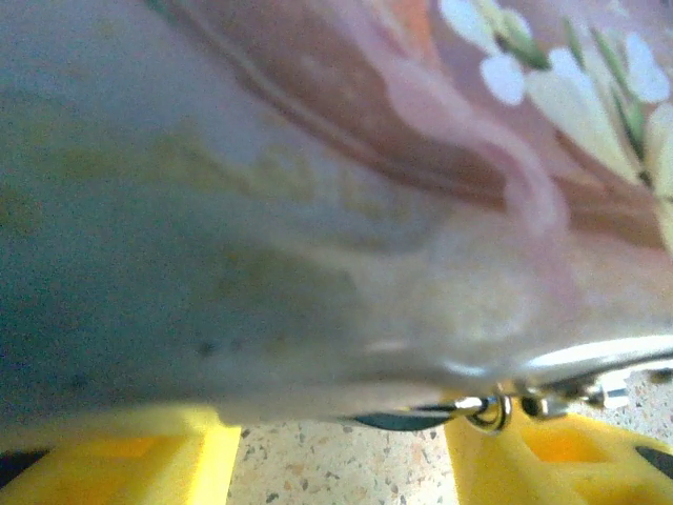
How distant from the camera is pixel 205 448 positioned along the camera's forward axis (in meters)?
0.072

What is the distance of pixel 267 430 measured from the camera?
0.099 metres

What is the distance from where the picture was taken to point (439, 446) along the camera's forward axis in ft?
0.382

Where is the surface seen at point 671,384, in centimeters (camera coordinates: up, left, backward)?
(-5.5, -13.9, -16.8)

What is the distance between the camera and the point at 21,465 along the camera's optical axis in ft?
0.194

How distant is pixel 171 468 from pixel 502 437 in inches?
2.03

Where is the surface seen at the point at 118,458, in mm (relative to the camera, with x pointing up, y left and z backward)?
(-31, 33, -61)

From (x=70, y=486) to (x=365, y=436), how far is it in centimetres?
7.0

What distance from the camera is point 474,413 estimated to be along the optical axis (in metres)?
0.075

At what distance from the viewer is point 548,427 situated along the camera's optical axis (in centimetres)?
7.0

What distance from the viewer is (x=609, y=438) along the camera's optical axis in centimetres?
6.5

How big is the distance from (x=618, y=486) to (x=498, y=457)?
0.052ft

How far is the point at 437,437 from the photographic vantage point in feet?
0.385
